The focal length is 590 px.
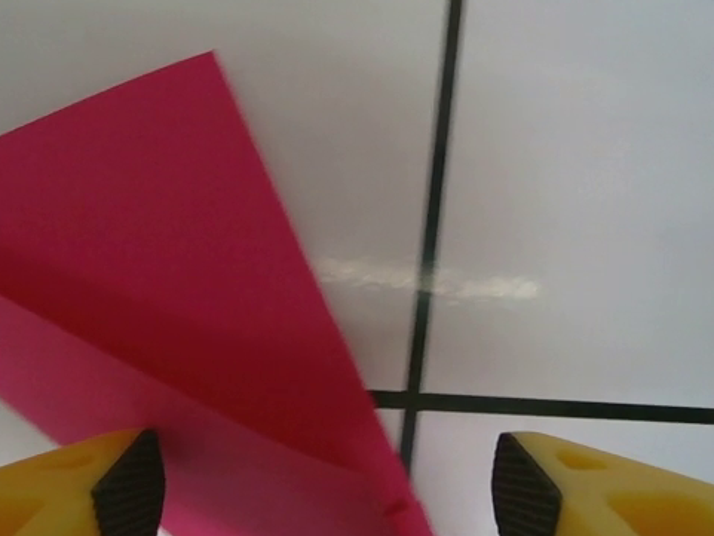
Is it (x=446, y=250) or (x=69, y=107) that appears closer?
(x=69, y=107)

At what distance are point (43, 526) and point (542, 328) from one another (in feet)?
0.346

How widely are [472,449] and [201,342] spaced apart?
65mm

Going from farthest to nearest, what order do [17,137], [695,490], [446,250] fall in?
[446,250] > [17,137] > [695,490]

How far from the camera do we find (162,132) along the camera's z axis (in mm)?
112

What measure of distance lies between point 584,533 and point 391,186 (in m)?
0.076

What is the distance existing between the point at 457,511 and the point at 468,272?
5.3 centimetres

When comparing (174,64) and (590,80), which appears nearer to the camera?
(174,64)

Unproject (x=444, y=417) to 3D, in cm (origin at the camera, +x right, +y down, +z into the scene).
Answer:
(1.9, 3.3, 13.2)

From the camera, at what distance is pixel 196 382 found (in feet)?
0.368

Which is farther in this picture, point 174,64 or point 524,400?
point 524,400

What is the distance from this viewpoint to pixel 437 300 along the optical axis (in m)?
0.129

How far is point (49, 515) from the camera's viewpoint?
6.6cm

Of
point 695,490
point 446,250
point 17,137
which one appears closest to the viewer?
point 695,490

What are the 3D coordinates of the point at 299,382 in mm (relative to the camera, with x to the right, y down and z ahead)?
(-12, 23, 117)

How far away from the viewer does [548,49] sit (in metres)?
0.130

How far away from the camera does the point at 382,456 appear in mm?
127

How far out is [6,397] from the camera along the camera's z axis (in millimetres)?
108

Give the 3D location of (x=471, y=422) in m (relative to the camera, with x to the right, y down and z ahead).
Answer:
(0.025, 0.034, 0.133)

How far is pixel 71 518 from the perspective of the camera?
6.5 centimetres

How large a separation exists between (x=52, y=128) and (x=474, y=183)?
8.6 cm

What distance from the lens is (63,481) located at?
0.072 meters

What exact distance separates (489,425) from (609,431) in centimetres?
3.0
